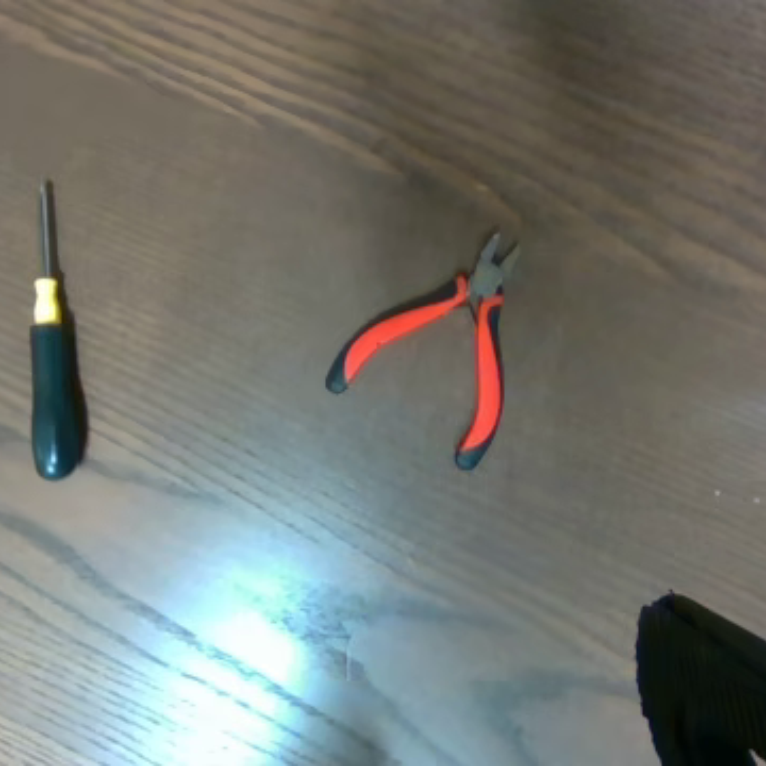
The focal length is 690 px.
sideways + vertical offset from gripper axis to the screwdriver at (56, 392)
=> Left by 12.1 cm, then down by 8.0 cm.
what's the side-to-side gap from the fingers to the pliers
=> Right by 8.0 cm.
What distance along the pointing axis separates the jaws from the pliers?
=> 24.2 cm.
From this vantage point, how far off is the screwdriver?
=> 33.8 cm.
